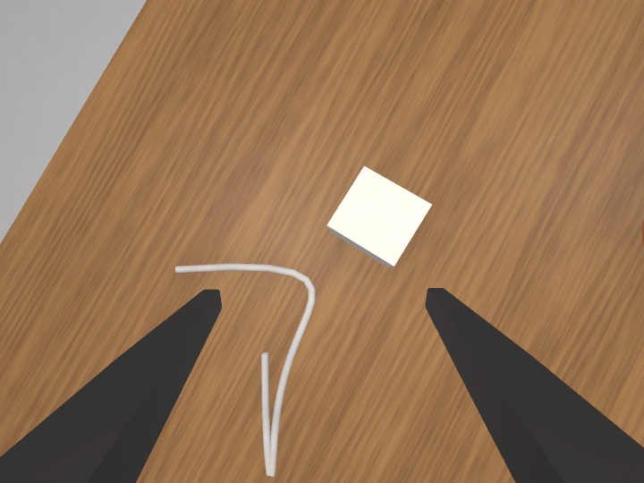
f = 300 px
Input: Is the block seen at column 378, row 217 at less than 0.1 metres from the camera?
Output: no
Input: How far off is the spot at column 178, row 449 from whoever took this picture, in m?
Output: 0.228 metres
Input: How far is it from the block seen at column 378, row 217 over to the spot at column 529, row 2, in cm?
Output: 22.0 centimetres
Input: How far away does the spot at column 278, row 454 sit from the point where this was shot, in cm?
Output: 22.0 centimetres
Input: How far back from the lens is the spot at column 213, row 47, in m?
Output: 0.260 metres
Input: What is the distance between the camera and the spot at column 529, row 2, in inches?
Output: 9.4 inches
